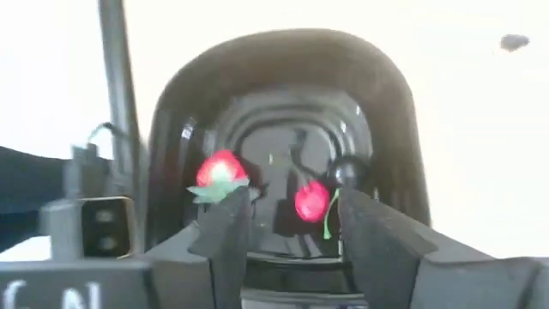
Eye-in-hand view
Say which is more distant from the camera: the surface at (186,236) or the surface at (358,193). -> surface at (358,193)
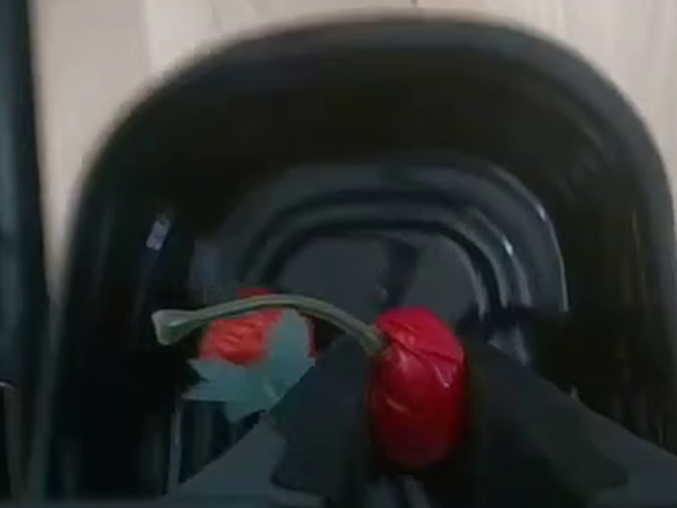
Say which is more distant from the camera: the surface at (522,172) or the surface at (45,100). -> surface at (45,100)
